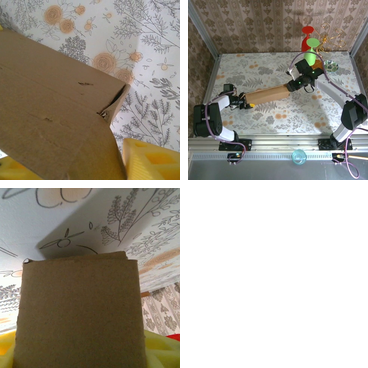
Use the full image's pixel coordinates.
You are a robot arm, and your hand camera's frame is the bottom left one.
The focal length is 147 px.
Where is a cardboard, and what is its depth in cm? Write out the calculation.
Pixel: (79, 312)
Endpoints: (18, 309), (141, 309)
Span in pixels = 141 − 18 = 123 px
Physical span ≈ 4.9 cm
Distance = focal length × physical span / span in pixels = 147 × 4.9 / 123 = 5.9 cm
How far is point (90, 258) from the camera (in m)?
0.063
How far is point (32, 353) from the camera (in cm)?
5.6
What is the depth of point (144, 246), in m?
0.102
